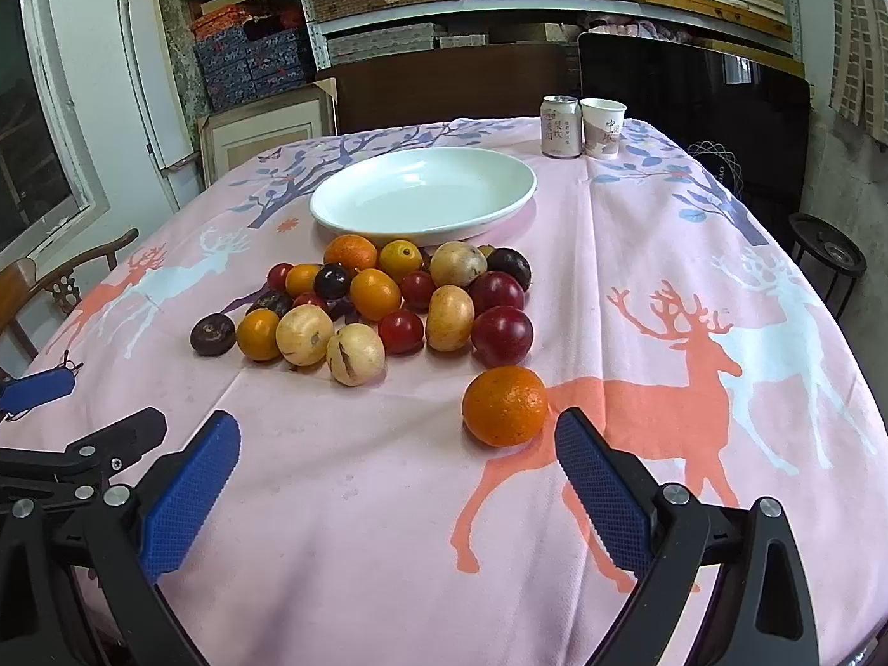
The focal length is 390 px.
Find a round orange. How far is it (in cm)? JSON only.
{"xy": [504, 406], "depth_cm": 18.0}
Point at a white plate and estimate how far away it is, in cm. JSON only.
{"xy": [427, 195], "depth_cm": 45.7}
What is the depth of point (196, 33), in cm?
125.7
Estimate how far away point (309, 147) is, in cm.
74.2
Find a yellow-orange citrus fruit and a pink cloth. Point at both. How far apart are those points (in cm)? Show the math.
Yellow-orange citrus fruit: pixel (352, 252), depth: about 31.5 cm
Pink cloth: pixel (321, 578), depth: about 14.9 cm
Offset across the image: about 17.2 cm
Depth offset = 31.5 - 14.9 = 16.6 cm
Straight-line distance = sqrt(offset across the image^2 + depth offset^2) = sqrt(17.2^2 + 16.6^2) = 23.9 cm
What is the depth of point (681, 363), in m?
0.209
